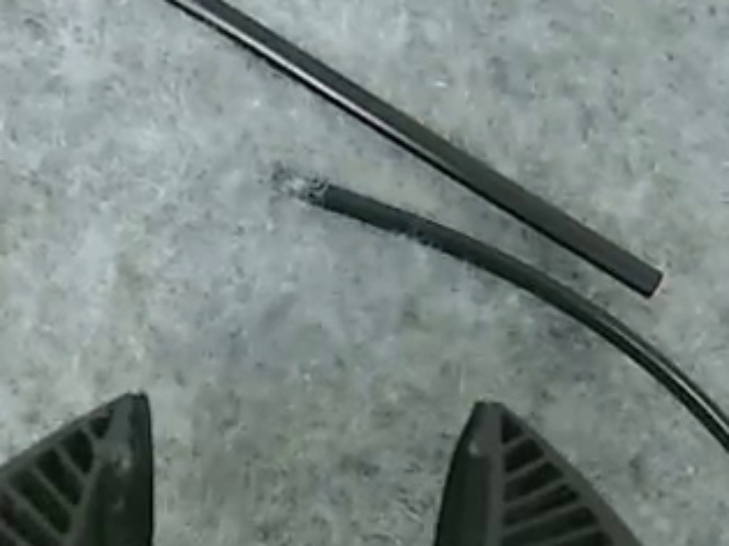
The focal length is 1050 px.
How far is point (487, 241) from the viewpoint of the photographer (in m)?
0.19

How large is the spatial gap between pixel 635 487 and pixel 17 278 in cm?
11.1

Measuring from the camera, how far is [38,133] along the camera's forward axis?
172mm

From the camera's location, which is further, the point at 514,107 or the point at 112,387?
the point at 514,107

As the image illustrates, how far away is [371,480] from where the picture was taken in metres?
0.18

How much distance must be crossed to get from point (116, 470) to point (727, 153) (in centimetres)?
14.2

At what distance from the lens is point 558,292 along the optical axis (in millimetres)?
191

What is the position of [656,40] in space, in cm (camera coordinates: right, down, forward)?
(5.5, -4.5, 21.1)

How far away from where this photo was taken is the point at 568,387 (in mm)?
190

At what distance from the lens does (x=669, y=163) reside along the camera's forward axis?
206 mm

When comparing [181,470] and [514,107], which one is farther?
[514,107]

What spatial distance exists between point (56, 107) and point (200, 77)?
2.6 centimetres

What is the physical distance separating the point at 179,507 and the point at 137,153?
6.0cm

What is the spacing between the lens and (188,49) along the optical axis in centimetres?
18.3

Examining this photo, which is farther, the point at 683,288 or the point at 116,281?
the point at 683,288

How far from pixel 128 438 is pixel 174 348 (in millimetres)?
53

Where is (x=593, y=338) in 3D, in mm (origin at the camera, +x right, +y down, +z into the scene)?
(40, 12, 194)

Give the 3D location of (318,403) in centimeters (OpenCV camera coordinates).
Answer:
(-0.8, 2.2, 17.6)

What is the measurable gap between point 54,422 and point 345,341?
5.1cm

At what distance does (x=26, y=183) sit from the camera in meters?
0.17

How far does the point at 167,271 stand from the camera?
173mm
